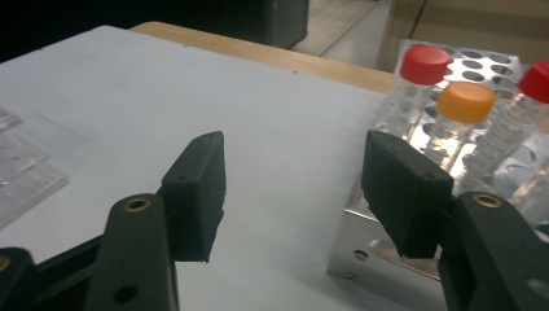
How far away from the viewer does pixel x=100, y=121 sit? Tell me briefly.
317 mm or so.

please estimate depth for pixel x=416, y=207
Tell me briefly.
Somewhere near 75 mm.

please estimate depth for pixel x=289, y=274
Tell me briefly.
I'd estimate 192 mm.

